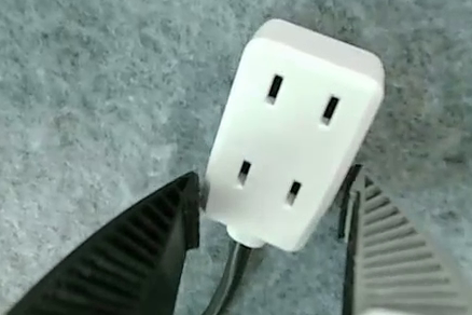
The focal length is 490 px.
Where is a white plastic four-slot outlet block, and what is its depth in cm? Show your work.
Position in the image: (293, 139)
Opposite edges: (222, 116), (350, 164)
Span in pixels = sqrt((350 - 222)^2 + (164 - 116)^2) = 137 px
Real span ≈ 3.0 cm
Distance = focal length * real span / span in pixels = 490 * 3.0 / 137 = 10.7 cm
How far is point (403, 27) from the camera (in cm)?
10.9
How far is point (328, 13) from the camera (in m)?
0.112
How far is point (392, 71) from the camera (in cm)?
11.3
